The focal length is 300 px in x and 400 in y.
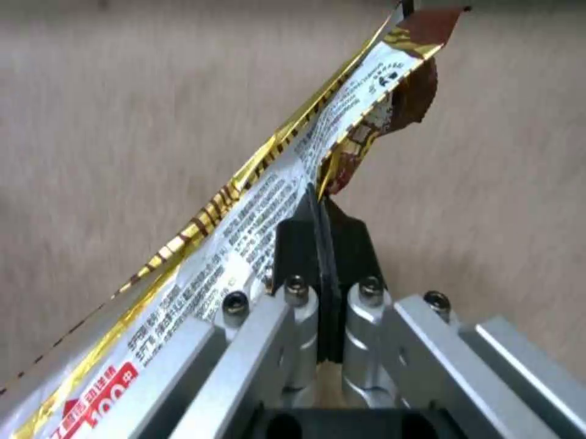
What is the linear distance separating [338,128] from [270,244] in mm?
51

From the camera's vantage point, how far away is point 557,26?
331 millimetres

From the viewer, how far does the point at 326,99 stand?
0.508 feet

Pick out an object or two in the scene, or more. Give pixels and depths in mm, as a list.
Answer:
- gold snack wrapper (268, 183): 151 mm

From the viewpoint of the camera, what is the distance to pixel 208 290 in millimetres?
133

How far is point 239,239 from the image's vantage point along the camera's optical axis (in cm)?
14.3

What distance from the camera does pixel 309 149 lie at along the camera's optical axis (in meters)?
0.152

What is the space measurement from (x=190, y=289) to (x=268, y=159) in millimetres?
62

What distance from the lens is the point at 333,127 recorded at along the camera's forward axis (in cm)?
14.1

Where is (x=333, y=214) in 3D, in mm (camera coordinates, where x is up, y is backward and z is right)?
(2, -130, 17)

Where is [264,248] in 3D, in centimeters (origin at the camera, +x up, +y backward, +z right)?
(-1.0, -13.9, -1.4)

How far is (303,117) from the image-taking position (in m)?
0.157

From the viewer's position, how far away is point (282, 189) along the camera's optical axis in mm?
149
